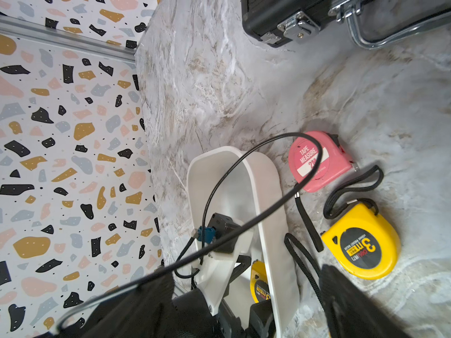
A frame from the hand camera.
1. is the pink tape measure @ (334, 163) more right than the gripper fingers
yes
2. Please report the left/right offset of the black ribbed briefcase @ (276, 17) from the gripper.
1.0 inches to the right
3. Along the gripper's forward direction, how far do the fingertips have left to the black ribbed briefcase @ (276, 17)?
6.1 inches
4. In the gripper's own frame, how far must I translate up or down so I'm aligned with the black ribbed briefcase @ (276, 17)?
5.0 inches up
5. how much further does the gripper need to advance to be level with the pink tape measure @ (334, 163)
4.3 inches
